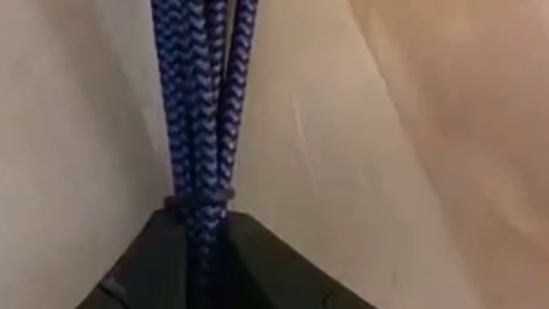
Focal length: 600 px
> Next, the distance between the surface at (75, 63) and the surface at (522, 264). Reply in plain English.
Best guess: 8.4 centimeters.
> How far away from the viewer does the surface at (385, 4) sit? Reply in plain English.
It's about 10.9 centimeters away.
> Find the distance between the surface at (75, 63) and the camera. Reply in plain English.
10.4 centimeters.
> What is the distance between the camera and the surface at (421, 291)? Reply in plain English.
10.6 centimeters, roughly.
